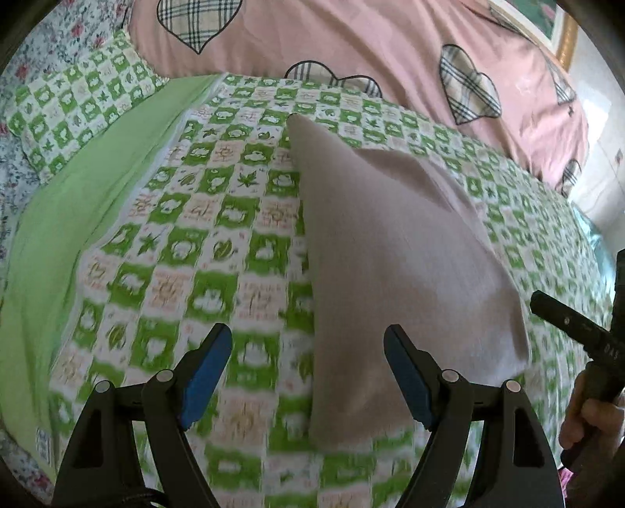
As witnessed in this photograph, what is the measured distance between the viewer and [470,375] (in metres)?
0.14

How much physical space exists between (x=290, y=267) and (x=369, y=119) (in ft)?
1.08

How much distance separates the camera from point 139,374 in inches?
5.43

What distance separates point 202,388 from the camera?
0.07 meters

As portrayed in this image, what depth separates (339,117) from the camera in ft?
1.17

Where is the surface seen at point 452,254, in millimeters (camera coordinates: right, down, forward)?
(127, -7, 186)

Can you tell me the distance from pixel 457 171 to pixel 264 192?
34.5cm

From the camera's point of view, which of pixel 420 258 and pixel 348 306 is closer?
pixel 348 306

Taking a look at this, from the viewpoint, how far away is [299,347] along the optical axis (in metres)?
0.18

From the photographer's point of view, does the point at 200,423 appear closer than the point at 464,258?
Yes

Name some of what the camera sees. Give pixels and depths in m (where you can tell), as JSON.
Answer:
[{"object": "folded beige-pink cloth", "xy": [398, 250], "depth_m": 0.166}, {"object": "plain green strip", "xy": [78, 203]}, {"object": "green checked bed cover", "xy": [203, 242], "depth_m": 0.214}]

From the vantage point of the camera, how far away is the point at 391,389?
0.13 meters

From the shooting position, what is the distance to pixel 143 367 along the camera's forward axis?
0.466 ft

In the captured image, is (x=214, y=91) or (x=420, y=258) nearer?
(x=420, y=258)

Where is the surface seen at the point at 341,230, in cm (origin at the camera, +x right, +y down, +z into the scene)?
(2.4, -2.3, 16.8)

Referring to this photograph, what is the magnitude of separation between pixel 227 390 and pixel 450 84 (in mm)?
631

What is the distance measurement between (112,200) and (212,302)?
0.658ft

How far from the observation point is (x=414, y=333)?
0.14 m
